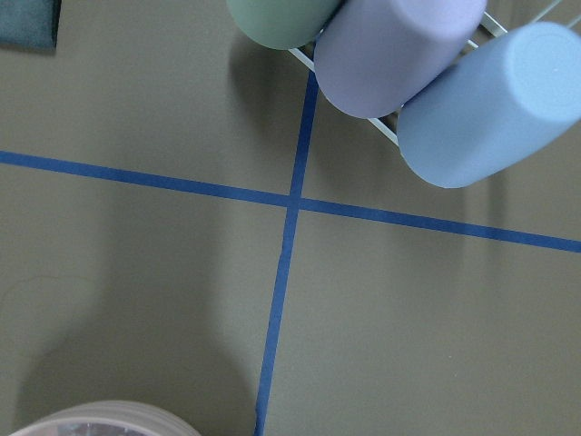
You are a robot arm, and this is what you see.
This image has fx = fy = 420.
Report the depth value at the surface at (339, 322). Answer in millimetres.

367 millimetres

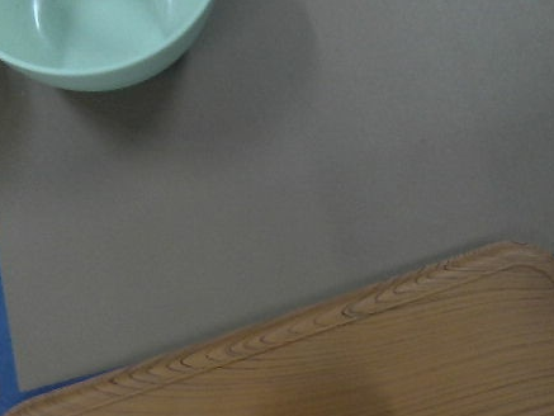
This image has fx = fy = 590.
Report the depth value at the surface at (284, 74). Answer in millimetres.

301 millimetres

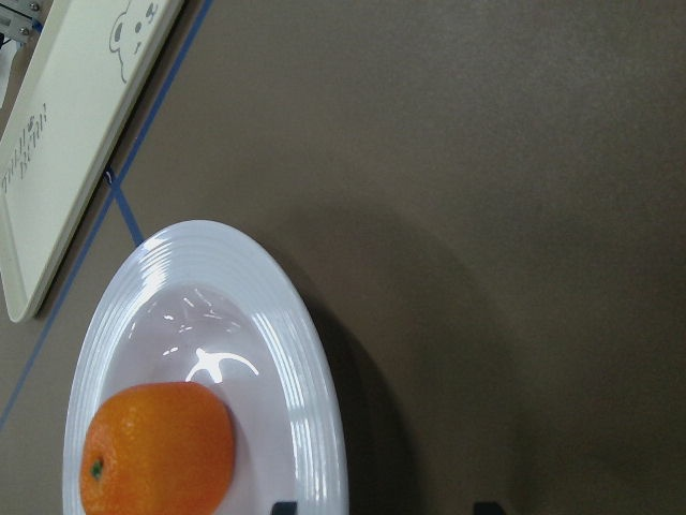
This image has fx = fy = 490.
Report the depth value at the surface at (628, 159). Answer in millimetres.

150 millimetres

